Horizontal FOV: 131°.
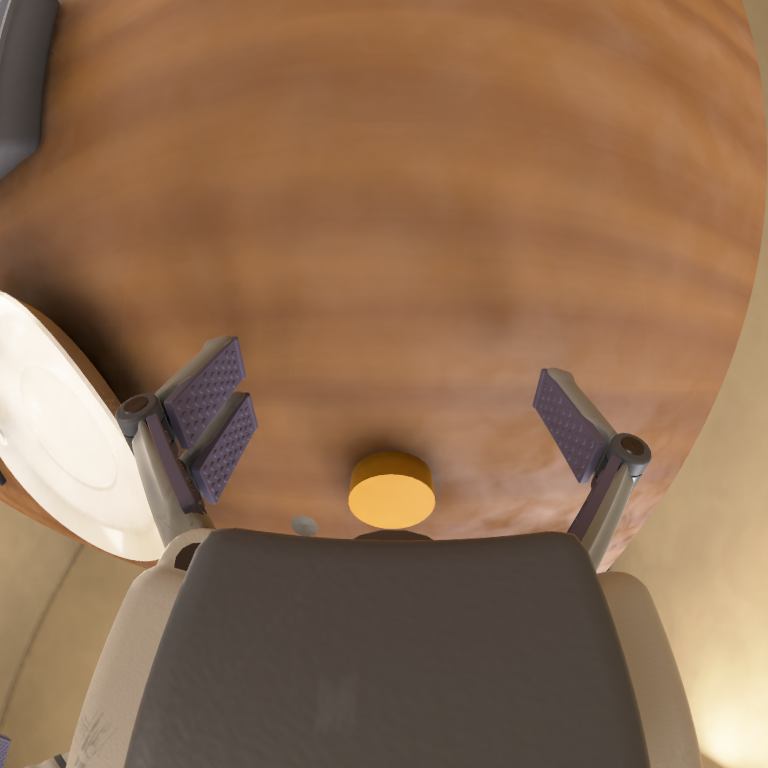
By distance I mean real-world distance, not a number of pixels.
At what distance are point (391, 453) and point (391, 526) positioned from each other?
48mm

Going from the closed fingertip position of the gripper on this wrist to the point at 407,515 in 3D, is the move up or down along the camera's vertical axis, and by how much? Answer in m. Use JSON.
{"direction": "down", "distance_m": 0.075}

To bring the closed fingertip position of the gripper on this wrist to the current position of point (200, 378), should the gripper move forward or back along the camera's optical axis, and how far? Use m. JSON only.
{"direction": "back", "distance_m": 0.036}

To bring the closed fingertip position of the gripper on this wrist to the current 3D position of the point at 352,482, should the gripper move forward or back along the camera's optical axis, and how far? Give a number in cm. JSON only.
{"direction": "forward", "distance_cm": 4.6}

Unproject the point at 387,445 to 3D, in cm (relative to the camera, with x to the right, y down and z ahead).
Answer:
(0.2, 3.3, 17.9)

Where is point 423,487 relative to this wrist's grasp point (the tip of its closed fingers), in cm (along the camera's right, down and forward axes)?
(1.7, 5.4, 3.8)

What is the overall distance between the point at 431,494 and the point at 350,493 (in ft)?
0.14

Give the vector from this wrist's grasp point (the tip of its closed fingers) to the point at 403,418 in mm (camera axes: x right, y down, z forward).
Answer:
(6, 17, 37)

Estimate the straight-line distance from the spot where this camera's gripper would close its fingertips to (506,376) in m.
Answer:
0.06

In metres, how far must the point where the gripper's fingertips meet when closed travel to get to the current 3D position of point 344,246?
0.06

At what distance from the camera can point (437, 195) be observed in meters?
0.12

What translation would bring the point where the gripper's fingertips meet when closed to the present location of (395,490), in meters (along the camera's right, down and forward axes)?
(0.003, 0.056, 0.039)

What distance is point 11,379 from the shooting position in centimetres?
15.6

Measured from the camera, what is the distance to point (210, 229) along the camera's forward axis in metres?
0.12

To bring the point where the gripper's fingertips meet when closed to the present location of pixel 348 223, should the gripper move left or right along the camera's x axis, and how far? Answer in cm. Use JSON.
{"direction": "left", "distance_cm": 1.8}

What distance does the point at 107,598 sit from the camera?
135.9 cm

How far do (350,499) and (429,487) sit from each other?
1.72 inches

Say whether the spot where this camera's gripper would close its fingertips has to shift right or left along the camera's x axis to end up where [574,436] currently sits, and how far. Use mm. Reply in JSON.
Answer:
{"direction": "right", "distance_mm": 60}

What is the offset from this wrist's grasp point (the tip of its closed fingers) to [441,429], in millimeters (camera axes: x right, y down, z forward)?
(27, 23, 40)

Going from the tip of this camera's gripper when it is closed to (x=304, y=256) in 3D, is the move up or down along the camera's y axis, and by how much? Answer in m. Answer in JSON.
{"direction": "up", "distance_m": 0.053}
